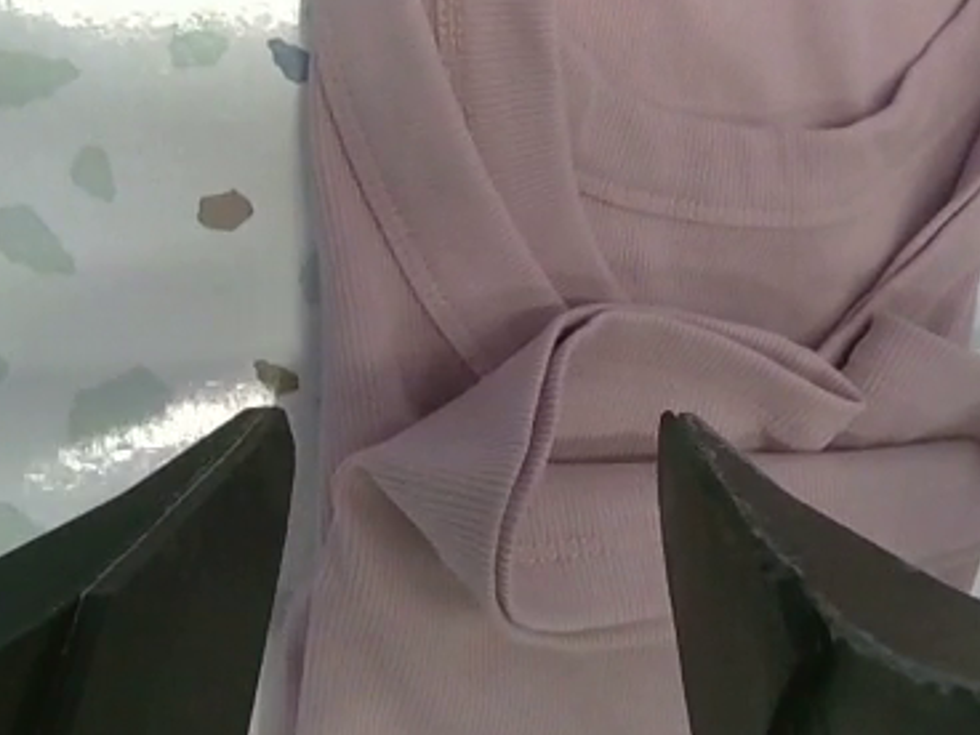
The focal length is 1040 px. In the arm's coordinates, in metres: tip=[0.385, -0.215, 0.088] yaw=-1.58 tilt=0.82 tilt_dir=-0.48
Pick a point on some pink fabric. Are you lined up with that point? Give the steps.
Pink fabric: at (691, 57)
Spot straight below the gripper: (330, 338)
Offset right in the picture ≈ 0.087 m
Offset up in the picture ≈ 0.059 m
Picture right, in the arm's axes = (cos(yaw), sin(yaw)) = (cos(-1.58), sin(-1.58)) = (-0.009, -1.000)
Picture up, in the arm's axes = (-sin(yaw), cos(yaw)) = (1.000, -0.009)
Move = offset right * picture right + offset up * picture up = 0.087 * (-0.009, -1.000) + 0.059 * (1.000, -0.009) = (0.058, -0.088) m
Target = tip + move = (0.385, -0.215) + (0.058, -0.088) = (0.443, -0.303) m
Length of the move = sqrt(0.058^2 + (-0.088)^2) = 0.105 m
Lined up (within 0.02 m)? 0.105 >= 0.02, so no
